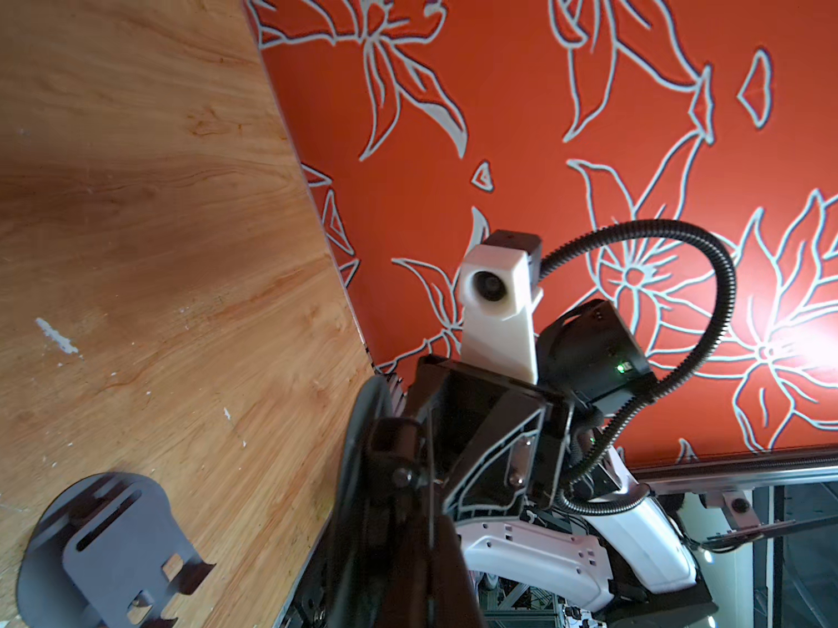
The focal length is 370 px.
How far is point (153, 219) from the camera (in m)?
0.315
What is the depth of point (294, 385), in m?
0.448
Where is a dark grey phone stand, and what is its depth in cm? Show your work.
Position in the image: (105, 539)
Edges: (40, 519), (166, 604)
Span in pixels = √((166 - 40)² + (604 - 519)²) = 152 px
True span ≈ 9.1 cm
Depth = focal length · true span / span in pixels = 370 · 9.1 / 152 = 22.2 cm
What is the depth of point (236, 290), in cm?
38.8
